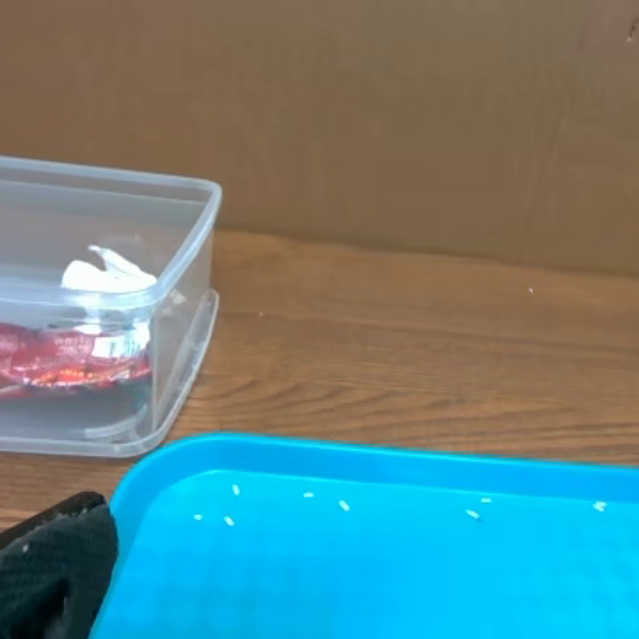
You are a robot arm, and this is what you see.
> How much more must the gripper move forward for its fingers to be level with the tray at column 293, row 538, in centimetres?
13.7 centimetres.
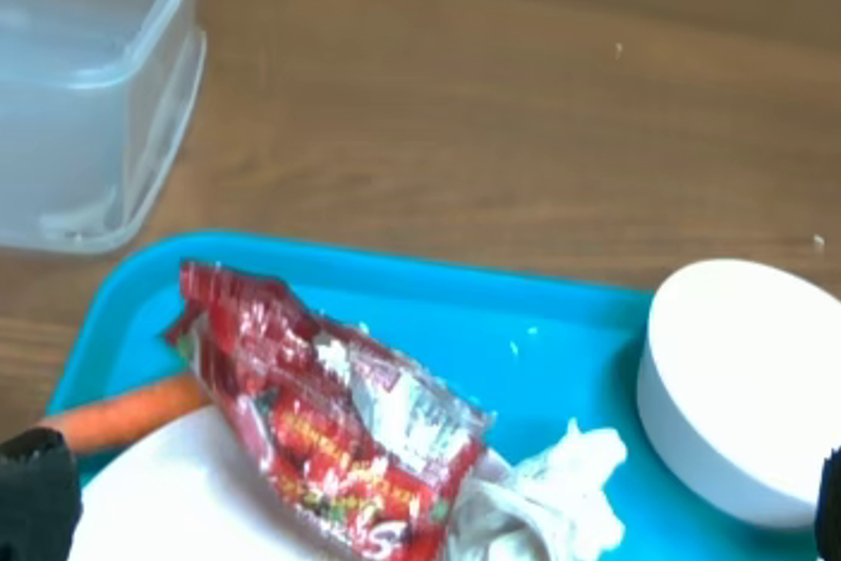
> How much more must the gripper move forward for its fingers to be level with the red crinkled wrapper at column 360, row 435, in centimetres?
14.0 centimetres.
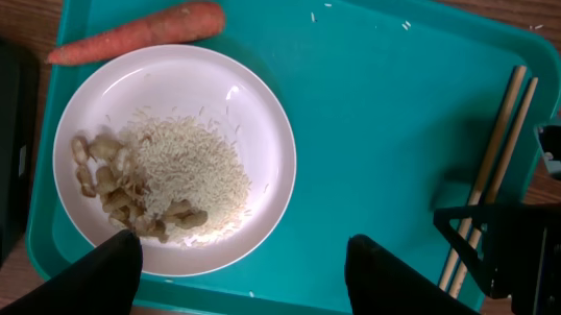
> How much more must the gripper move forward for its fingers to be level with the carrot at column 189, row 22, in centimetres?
17.5 centimetres.
